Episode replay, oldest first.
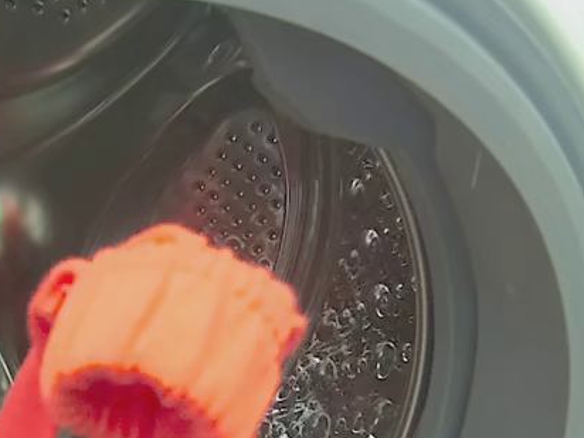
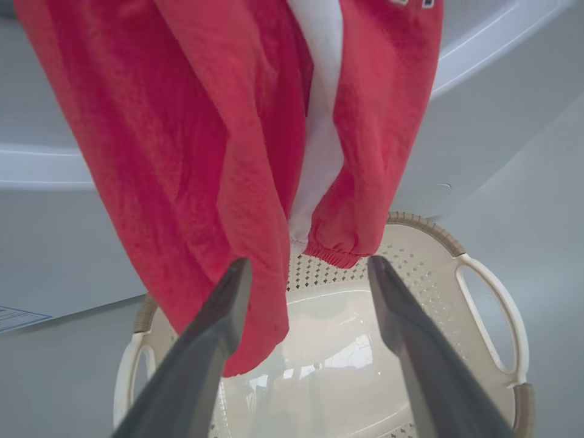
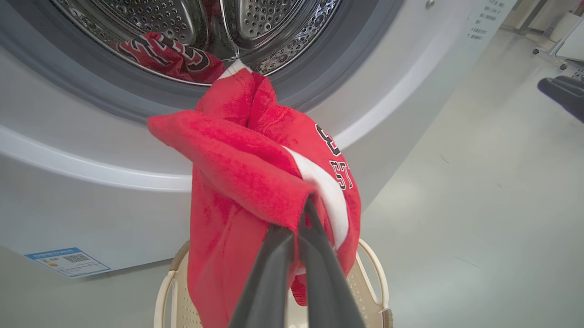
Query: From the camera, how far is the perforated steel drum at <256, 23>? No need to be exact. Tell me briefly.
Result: Roughly 24 centimeters.
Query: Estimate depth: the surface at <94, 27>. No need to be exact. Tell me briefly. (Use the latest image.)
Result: Maybe 20 centimeters.
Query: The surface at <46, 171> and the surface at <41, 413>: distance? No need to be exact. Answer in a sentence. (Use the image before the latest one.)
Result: That's roughly 30 centimeters.
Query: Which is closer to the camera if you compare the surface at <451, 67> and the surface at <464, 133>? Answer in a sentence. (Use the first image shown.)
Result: The closer one is the surface at <451, 67>.
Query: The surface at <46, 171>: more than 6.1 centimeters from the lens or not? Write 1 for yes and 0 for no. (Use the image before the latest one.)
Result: 1
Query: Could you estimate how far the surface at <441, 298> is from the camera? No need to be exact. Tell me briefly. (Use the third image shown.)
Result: Close to 43 centimeters.
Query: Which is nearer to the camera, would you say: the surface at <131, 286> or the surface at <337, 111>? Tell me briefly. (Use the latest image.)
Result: Looks like the surface at <337, 111>.
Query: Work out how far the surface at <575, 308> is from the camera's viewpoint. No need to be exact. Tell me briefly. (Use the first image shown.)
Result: 18 centimeters from the camera.
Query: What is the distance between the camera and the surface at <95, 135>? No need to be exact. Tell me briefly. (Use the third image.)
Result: 20 centimeters, roughly.
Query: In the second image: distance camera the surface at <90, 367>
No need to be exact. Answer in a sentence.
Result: It's about 32 centimeters away.
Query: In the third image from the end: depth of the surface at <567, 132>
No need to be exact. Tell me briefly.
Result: Close to 16 centimeters.
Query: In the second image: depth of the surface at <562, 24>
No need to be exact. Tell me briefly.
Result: 14 centimeters from the camera.
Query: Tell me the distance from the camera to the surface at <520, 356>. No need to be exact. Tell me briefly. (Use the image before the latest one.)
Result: 20 centimeters, roughly.
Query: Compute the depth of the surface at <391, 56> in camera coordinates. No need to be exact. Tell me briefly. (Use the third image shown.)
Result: 23 centimeters, roughly.
